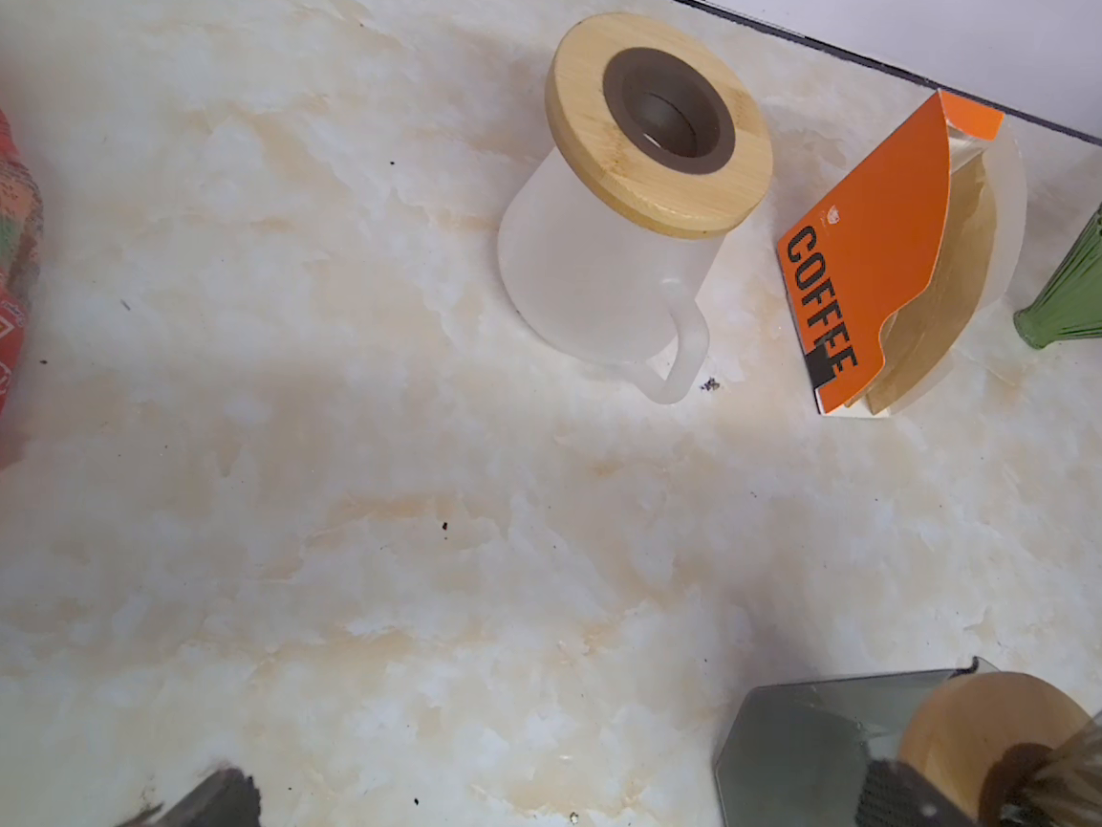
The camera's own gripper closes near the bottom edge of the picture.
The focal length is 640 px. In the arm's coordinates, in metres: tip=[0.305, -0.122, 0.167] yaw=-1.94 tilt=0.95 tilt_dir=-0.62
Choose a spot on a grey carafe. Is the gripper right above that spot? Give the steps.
Grey carafe: pixel (789, 793)
Where the gripper would land: (403, 791)
Gap right in the picture ≈ 0.134 m
Gap up in the picture ≈ -0.002 m
Picture right, in the arm's axes = (cos(yaw), sin(yaw)) = (cos(-1.94), sin(-1.94)) = (-0.361, -0.933)
Picture up, in the arm's axes = (-sin(yaw), cos(yaw)) = (0.933, -0.361)
Move = gap right · picture right + gap up · picture up = 0.134 · (-0.361, -0.933) + (-0.002) · (0.933, -0.361) = (-0.050, -0.124) m
Target = tip + move = (0.305, -0.122) + (-0.050, -0.124) = (0.255, -0.246) m
Length of the move = √((-0.050)² + (-0.124)²) = 0.134 m
Lined up (within 0.02 m)? 0.134 ≥ 0.02, so no
